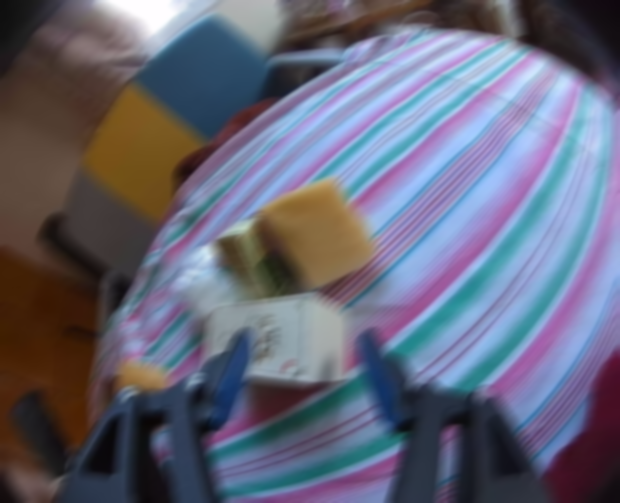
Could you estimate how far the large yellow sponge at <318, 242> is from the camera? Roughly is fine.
approx. 152 millimetres
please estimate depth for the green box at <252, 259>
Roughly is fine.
approx. 163 millimetres
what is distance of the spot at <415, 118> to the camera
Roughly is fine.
approx. 198 millimetres
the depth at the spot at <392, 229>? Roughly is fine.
approx. 176 millimetres
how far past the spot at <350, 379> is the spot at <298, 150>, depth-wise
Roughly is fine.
approx. 124 millimetres
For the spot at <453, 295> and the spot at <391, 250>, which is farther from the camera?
the spot at <391, 250>
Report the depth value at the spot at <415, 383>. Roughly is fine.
approx. 72 millimetres
